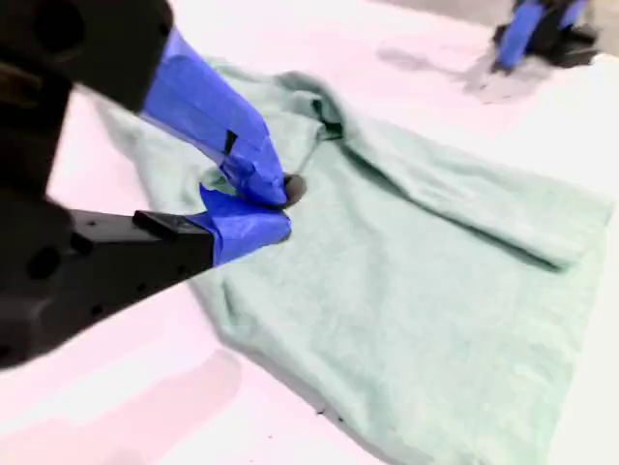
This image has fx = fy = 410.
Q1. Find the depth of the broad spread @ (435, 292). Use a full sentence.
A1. The camera is separated from the broad spread @ (435, 292) by 187 mm.

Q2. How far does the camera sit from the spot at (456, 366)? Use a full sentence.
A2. In camera coordinates, the spot at (456, 366) has a depth of 158 mm.

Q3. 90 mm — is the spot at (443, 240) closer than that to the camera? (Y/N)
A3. N

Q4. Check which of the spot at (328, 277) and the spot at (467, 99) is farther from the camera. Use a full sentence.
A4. Of the spot at (328, 277) and the spot at (467, 99), the more distant from the viewpoint is the spot at (467, 99).

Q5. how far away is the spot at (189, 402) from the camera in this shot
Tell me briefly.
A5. The depth of the spot at (189, 402) is 140 mm.

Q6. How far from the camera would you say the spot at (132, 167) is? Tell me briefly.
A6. The spot at (132, 167) is at a depth of 240 mm.

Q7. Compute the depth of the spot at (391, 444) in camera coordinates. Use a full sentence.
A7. Relative to the camera, the spot at (391, 444) sits at a depth of 133 mm.

